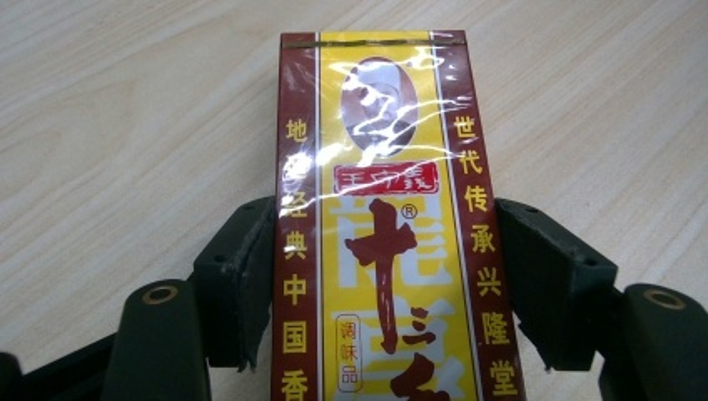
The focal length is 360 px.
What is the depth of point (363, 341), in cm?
7.5
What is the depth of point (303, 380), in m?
0.072
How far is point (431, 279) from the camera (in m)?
0.079
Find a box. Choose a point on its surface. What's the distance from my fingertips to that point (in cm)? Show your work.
Where the fingertips would meet: pixel (384, 224), depth ≈ 11.4 cm
Box: pixel (394, 321), depth ≈ 7.6 cm
Forward = object depth - fingertip depth = 7.6 - 11.4 = -3.8 cm
Right of the fingertips ≈ -0.1 cm
Down from the fingertips ≈ 1.8 cm
Distance = √(forward² + right² + down²) = √((-3.8)² + (-0.1)² + 1.8²) = 4.2 cm
